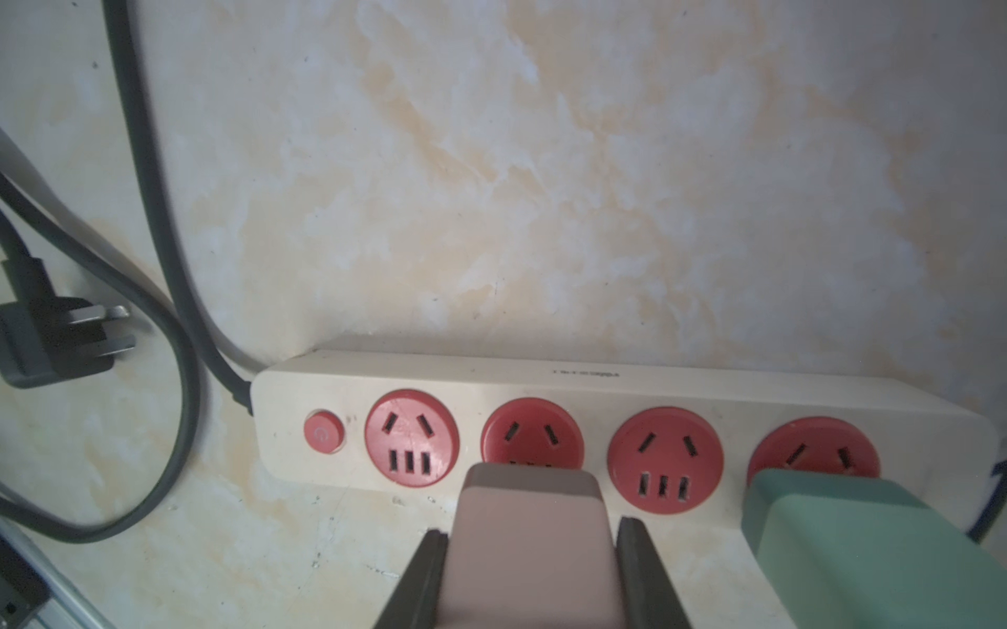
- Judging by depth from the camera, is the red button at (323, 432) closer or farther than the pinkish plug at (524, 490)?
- farther
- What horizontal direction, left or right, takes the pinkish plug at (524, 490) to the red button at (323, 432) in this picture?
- left
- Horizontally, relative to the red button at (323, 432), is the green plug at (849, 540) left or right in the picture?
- right
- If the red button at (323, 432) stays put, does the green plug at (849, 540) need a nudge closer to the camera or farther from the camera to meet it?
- farther
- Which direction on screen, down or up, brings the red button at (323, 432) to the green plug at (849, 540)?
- down
